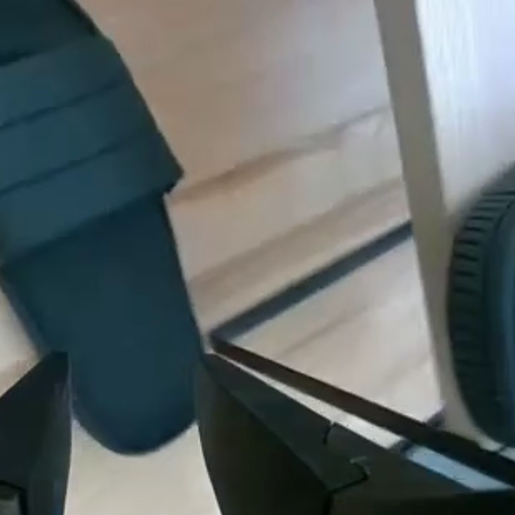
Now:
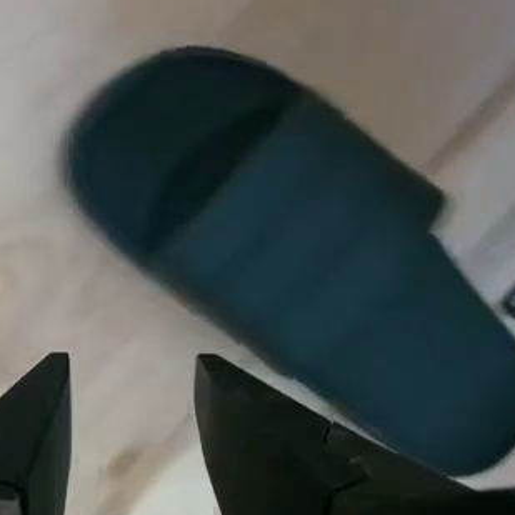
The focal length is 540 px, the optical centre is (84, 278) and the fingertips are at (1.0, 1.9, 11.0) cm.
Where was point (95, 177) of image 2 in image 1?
out of view
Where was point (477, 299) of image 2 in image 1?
[181, 280]
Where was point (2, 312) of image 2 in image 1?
out of view
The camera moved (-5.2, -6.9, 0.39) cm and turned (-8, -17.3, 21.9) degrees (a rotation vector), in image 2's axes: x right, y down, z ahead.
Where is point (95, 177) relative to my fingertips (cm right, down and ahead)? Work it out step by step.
In image 1: out of view, so can't triangulate
Estimated depth ~ 20.8 cm
Right of the camera = (x - centre x) * depth / focal length = (95 - 84) * 20.8 / 540 = 0.4 cm
Down from the camera = (y - centre y) * depth / focal length = (177 - 278) * 20.8 / 540 = -3.9 cm
From the fingertips = (right, down, depth) - fingertips = (0.4, -3.9, 20.8) - (1.0, 1.9, 11.0) = (-0.6, -5.8, 9.8) cm
Between the fingers? no
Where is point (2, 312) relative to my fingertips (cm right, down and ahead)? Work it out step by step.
In image 1: out of view, so can't triangulate
Estimated depth ~ 22.8 cm
Right of the camera = (x - centre x) * depth / focal length = (2 - 84) * 22.8 / 540 = -3.5 cm
Down from the camera = (y - centre y) * depth / focal length = (312 - 278) * 22.8 / 540 = 1.4 cm
From the fingertips = (right, down, depth) - fingertips = (-3.5, 1.4, 22.8) - (1.0, 1.9, 11.0) = (-4.5, -0.5, 11.8) cm
Between the fingers? no
